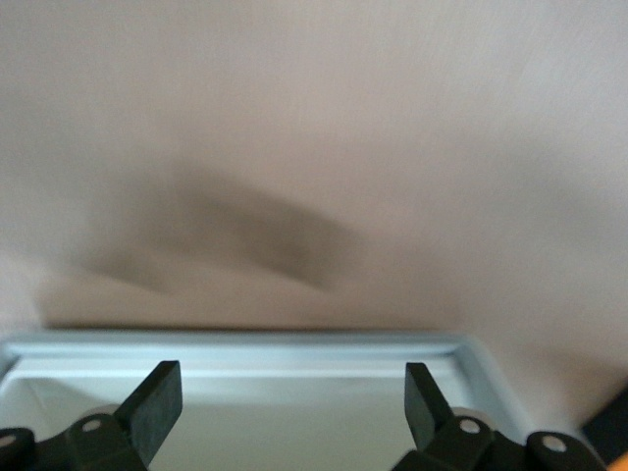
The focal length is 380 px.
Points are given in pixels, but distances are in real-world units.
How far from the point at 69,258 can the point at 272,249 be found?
109 millimetres

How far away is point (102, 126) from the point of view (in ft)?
0.550

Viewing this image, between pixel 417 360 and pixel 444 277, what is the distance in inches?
2.13

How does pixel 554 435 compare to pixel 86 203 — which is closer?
pixel 554 435

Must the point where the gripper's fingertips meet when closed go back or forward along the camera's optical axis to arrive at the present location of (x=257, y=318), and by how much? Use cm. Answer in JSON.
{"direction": "forward", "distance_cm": 6.4}

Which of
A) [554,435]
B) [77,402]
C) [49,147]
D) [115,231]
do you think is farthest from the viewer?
[77,402]

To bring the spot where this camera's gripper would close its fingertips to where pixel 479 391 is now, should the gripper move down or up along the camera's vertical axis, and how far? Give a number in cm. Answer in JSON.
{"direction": "down", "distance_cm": 2.4}

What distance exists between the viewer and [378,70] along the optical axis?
0.159 m

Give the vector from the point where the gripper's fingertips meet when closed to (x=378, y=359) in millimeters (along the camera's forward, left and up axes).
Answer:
(61, -47, -9)

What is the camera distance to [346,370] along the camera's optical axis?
0.715 ft

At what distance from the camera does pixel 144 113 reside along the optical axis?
0.166m

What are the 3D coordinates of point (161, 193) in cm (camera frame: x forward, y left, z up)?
(18.5, 7.6, 2.2)

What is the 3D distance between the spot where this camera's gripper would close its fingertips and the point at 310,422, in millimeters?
97

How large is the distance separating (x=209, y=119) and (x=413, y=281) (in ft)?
0.453

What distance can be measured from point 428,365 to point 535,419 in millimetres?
136

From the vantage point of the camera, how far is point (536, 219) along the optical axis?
0.199 meters

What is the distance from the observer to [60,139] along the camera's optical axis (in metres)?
0.170

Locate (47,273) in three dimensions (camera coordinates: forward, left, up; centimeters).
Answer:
(20.7, 14.8, -1.8)

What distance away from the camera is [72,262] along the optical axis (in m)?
0.204

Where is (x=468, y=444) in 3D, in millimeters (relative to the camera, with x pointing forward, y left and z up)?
(97, -39, -53)

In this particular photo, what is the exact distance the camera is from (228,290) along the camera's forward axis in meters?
0.217

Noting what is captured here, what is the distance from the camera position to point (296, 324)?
232 millimetres

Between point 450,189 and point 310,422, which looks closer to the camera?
point 450,189

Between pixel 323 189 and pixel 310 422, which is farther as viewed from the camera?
pixel 310 422

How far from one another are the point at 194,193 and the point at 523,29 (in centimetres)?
16.0

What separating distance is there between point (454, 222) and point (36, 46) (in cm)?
20.2

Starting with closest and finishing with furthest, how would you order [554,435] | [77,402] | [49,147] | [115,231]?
[554,435]
[49,147]
[115,231]
[77,402]
